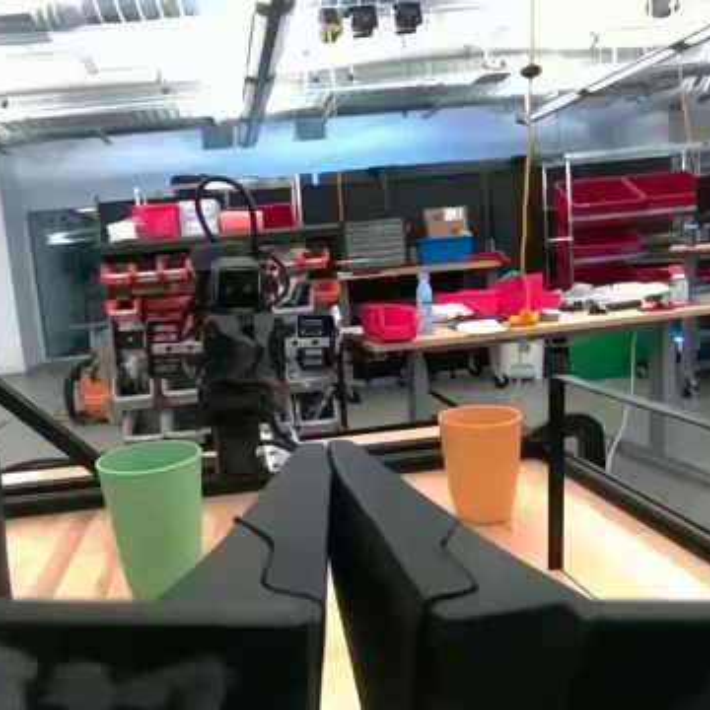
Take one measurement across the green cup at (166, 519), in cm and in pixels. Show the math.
True span ≈ 7.0 cm
Edge pixels: (111, 522), (200, 518)
Apparent span = √((200 - 111)² + (522 - 518)²) = 89 px
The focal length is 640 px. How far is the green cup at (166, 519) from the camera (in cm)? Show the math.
Distance from the camera = focal length · true span / apparent span = 640 · 7.0 / 89 = 50.3 cm
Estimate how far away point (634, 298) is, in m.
2.719
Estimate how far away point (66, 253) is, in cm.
535.1
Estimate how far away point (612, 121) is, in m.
5.059
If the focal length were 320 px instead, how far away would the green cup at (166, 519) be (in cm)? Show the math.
Distance from the camera = focal length · true span / apparent span = 320 · 7.0 / 89 = 25.2 cm
